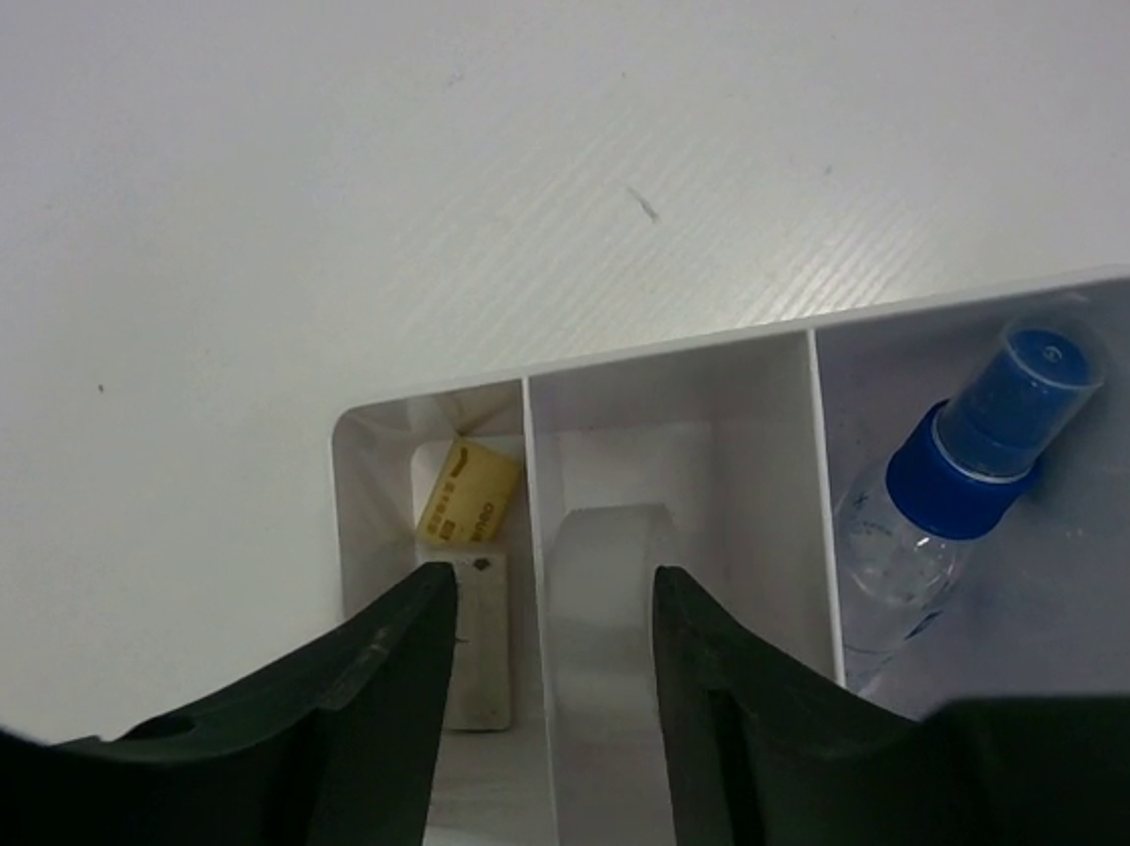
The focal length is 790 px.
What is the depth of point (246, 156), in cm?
24.5
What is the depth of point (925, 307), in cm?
12.0
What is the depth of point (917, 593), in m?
0.162
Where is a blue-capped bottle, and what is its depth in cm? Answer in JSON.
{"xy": [913, 514], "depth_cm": 14.9}
